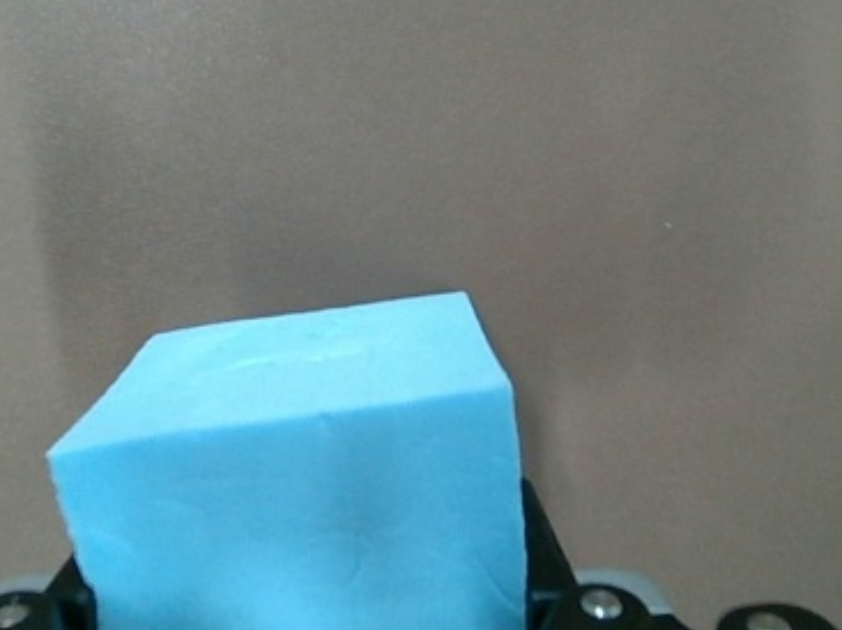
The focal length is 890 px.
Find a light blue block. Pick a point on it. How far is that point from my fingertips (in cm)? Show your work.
Where the fingertips would meet: pixel (328, 516), depth: about 16.4 cm
Light blue block: pixel (286, 488), depth: about 11.1 cm
Ahead = object depth - fingertip depth = 11.1 - 16.4 = -5.3 cm
Right of the fingertips: about -0.2 cm
Down from the fingertips: about -2.3 cm
Distance = sqrt(ahead^2 + right^2 + down^2) = sqrt((-5.3)^2 + (-0.2)^2 + (-2.3)^2) = 5.8 cm
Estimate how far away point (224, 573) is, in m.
0.113
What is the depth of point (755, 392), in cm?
17.9
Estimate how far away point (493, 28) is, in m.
0.171
